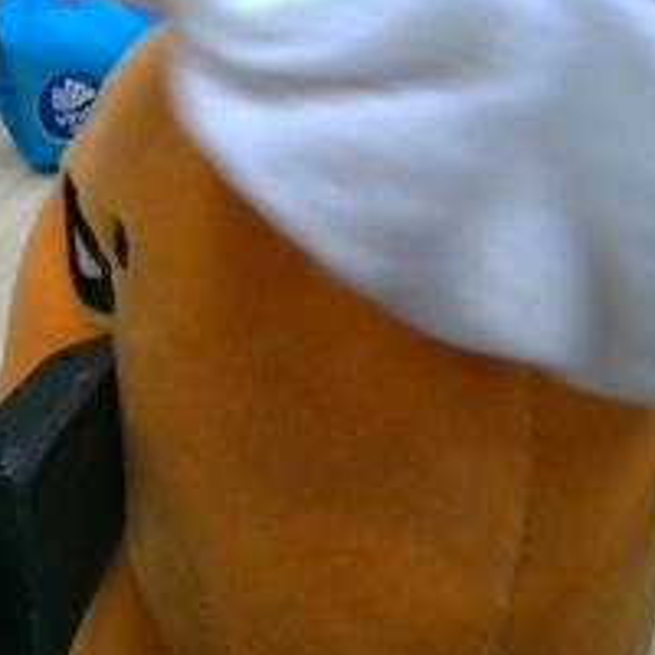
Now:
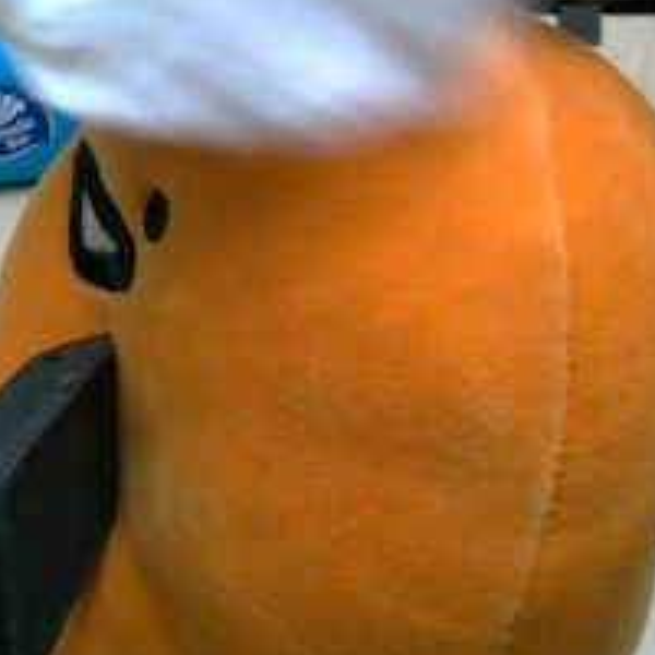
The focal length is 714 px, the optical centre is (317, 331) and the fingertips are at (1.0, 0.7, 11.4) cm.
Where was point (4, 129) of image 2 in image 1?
[72, 113]
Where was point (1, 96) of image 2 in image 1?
[73, 82]
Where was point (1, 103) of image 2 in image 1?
[72, 88]
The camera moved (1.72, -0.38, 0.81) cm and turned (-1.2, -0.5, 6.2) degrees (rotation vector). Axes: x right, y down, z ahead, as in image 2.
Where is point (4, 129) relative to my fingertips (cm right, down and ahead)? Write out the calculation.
Same point in image 1: (72, 113)
Lens distortion: small
Corrected for the turn = (72, 113) rotated by (1.2, 0.5, -6.2) degrees = (54, 125)
Disparity in x = 54 - 4 = 50 px
Pixels from centre = 54 - 317 = -263 px
Depth = (focal length * move right - pixels from centre * move ahead) / disparity = (714 * 1.72 - (-263) * 0.81) / 50 = (1228.08 - (-213.03)) / 50 = 1441.11 / 50 = 28.8 cm
Right of the camera = (x - centre x) * depth / focal length = (4 - 317) * 28.8 / 714 = -12.6 cm
Down from the camera = (y - centre y) * depth / focal length = (129 - 331) * 28.8 / 714 = -8.1 cm
Offset = (right, down, depth) - fingertips = (-12.6, -8.1, 28.8) - (1.0, 0.7, 11.4) = (-13.6, -8.8, 17.4) cm
Would closing now pinch that exact spot? no
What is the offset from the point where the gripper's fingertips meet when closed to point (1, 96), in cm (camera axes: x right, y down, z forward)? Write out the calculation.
Same point in image 1: (73, 82)
Lens distortion: small
Corrected for the turn = (73, 82) rotated by (1.2, 0.5, -6.2) degrees = (52, 94)
Disparity in x = 52 - 1 = 51 px
Pixels from centre = 52 - 317 = -265 px
Depth = (focal length * move right - pixels from centre * move ahead) / disparity = (714 * 1.72 - (-265) * 0.81) / 51 = (1228.08 - (-214.65)) / 51 = 1442.73 / 51 = 28.3 cm
Right of the camera ~ -12.6 cm
Down from the camera ~ -9.4 cm
Offset = (right, down, depth) - fingertips = (-12.6, -9.4, 28.3) - (1.0, 0.7, 11.4) = (-13.6, -10.1, 16.9) cm
Would closing now pinch that exact spot? no
